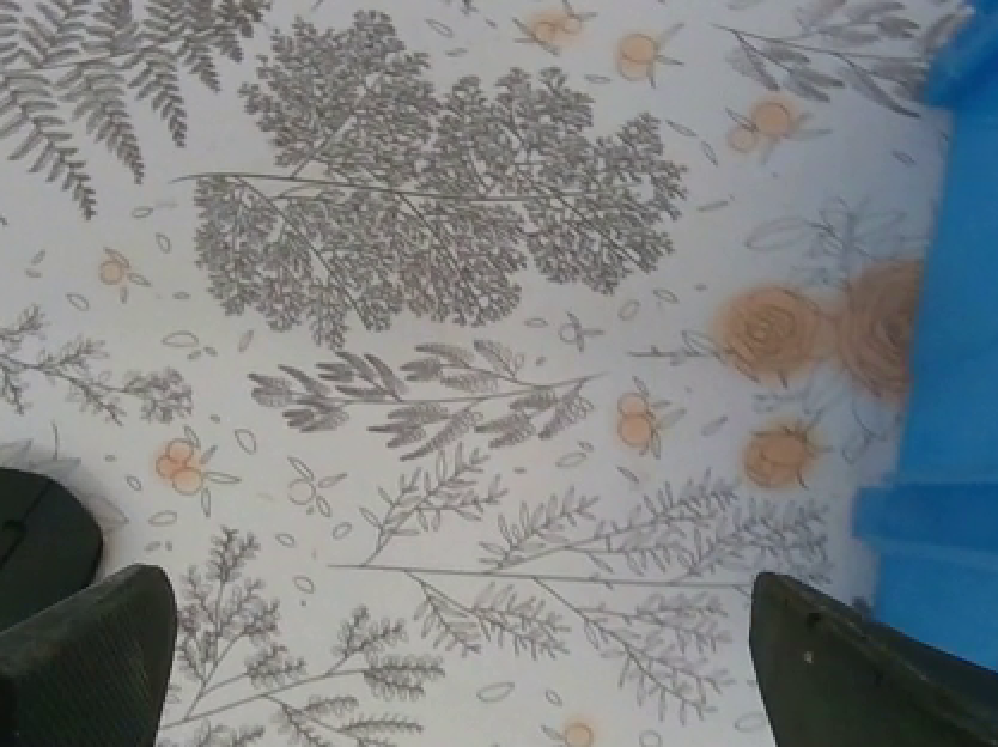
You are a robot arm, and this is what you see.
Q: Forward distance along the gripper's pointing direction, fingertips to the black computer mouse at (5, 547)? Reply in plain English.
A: The forward distance from the fingertips along the tool axis to the black computer mouse at (5, 547) is 3.2 in.
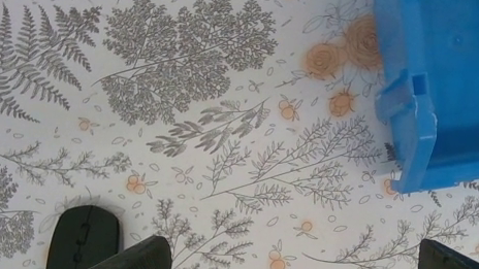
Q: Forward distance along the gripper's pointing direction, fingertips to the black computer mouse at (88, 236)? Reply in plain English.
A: The forward distance from the fingertips along the tool axis to the black computer mouse at (88, 236) is 4.1 in.
